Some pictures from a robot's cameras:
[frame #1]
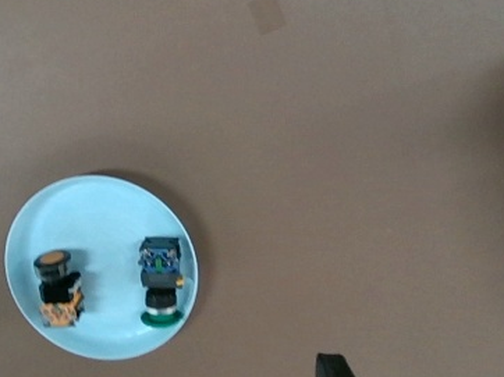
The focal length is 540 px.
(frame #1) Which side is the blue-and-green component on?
left
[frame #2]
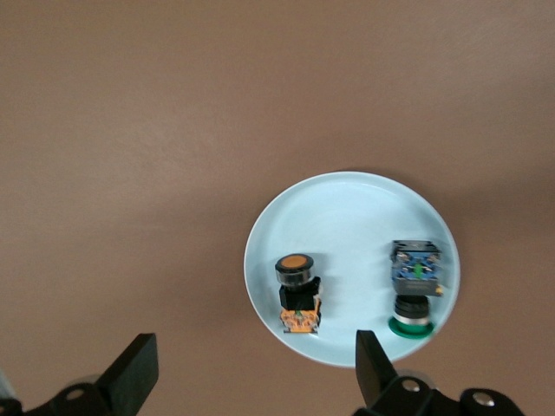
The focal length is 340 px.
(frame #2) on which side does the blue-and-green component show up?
right
